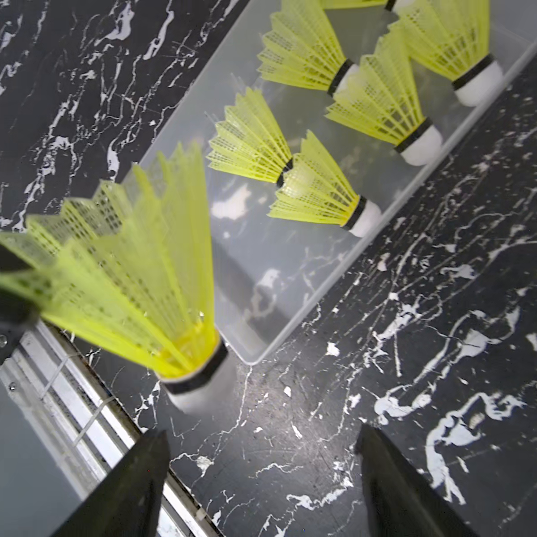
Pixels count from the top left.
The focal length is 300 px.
If the frosted translucent plastic storage box seen at <280, 262> were slid to the neon yellow-green plastic shuttlecock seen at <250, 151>, which way would it move in the image, down or up?
1) down
2) up
2
Suppose the fingers open to 1 inch. Is the neon yellow-green plastic shuttlecock too wide to slip between them?
1) Yes
2) No
1
